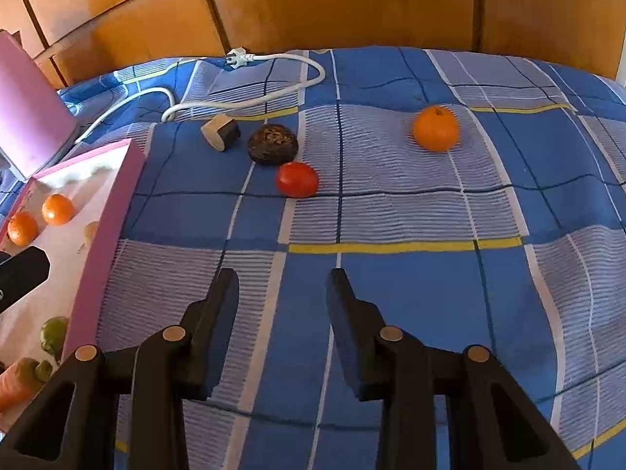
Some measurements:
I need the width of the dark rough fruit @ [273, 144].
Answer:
Approximately 4.3 cm
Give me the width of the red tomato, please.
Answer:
Approximately 3.1 cm
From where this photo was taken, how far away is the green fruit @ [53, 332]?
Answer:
Approximately 14.0 cm
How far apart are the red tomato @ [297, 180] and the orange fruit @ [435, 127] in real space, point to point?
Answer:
Approximately 11.9 cm
